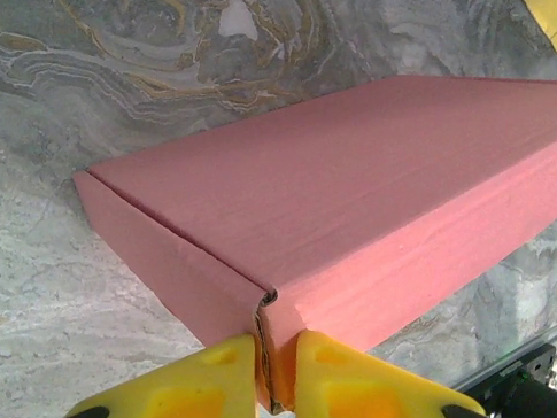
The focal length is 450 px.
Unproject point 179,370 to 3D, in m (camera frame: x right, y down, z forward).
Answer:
(-0.016, 0.027, 0.075)

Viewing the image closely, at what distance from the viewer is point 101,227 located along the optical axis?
17.2cm

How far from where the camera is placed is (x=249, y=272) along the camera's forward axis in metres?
0.09

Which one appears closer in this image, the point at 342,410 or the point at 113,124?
the point at 342,410

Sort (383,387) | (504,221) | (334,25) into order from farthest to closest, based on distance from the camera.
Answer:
(334,25), (504,221), (383,387)

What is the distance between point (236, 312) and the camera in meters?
0.09

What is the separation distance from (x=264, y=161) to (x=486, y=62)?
262mm

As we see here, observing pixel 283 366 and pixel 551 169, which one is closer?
pixel 283 366

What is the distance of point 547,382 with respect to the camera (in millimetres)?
562

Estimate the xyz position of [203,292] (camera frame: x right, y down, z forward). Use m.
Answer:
(-0.017, 0.019, 0.102)

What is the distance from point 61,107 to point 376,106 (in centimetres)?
13.6

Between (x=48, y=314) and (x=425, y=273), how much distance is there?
15.5cm

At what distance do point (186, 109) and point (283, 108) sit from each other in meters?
0.06

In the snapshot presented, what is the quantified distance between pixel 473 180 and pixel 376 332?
0.05 meters

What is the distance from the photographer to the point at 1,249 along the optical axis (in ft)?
0.56

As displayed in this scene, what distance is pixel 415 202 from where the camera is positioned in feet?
0.37

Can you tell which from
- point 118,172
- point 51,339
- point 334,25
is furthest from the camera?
point 334,25

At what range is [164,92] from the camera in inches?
7.67

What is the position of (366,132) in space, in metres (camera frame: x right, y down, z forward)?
(0.034, -0.029, 0.172)

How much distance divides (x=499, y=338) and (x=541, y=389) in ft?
0.22

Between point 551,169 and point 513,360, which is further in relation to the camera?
point 513,360

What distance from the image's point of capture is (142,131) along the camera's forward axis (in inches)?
7.61

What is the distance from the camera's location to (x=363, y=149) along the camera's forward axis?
153mm
